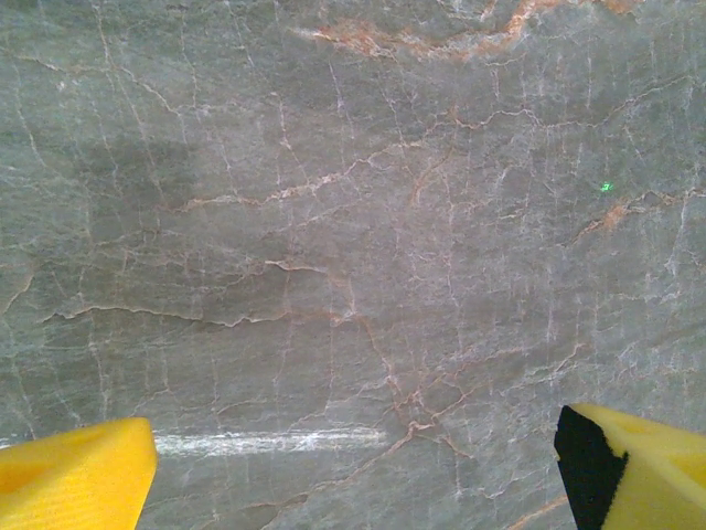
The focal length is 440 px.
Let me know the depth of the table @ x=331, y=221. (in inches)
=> 6.4 inches
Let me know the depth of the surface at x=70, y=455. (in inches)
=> 2.8 inches
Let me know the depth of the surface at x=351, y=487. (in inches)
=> 7.5 inches
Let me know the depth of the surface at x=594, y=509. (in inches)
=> 3.2 inches
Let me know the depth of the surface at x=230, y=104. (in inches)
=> 5.5 inches
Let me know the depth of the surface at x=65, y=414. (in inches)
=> 5.4 inches
